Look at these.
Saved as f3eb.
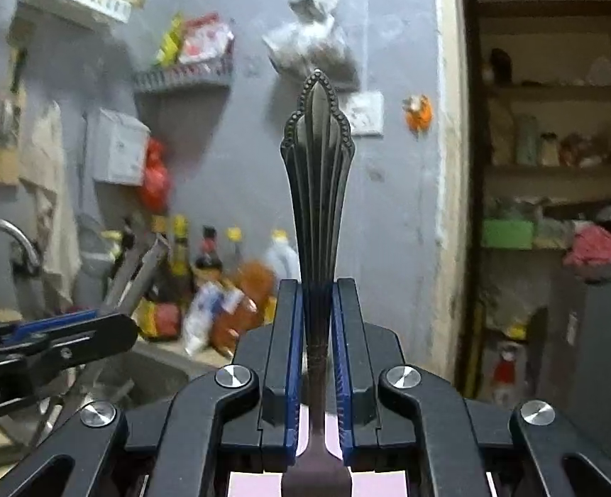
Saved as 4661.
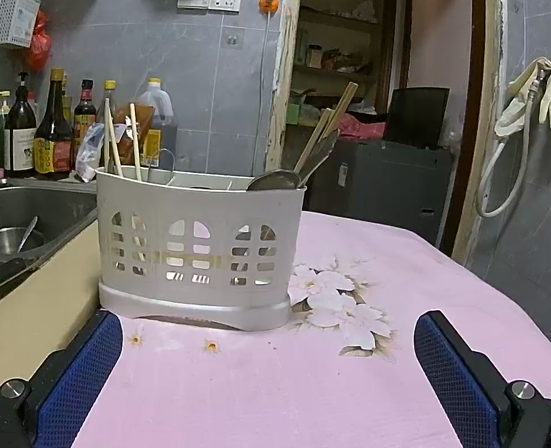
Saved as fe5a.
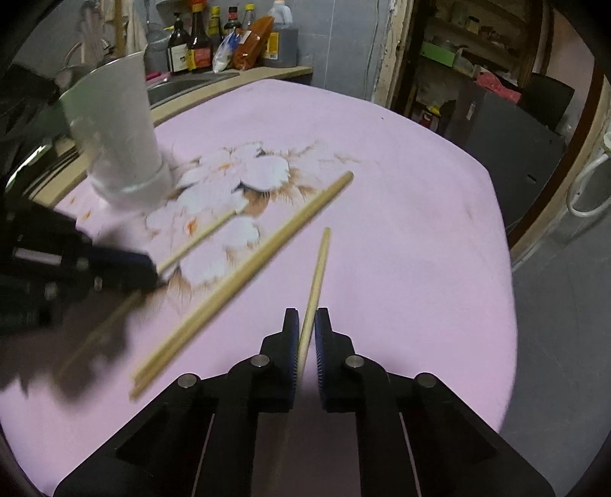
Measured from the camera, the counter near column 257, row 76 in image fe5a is 1.5ft away.
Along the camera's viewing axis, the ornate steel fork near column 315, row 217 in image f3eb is 0.4ft out.
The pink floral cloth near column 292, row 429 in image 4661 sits 0.6ft from the camera.
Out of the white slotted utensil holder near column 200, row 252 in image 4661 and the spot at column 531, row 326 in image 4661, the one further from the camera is the spot at column 531, row 326 in image 4661.
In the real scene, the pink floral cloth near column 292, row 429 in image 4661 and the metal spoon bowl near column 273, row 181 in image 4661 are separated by 0.6ft, point to point.
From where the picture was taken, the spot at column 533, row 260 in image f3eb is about 6.1ft away.
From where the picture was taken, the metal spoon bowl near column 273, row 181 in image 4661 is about 0.9ft away.
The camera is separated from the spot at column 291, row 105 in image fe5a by 1.0ft.
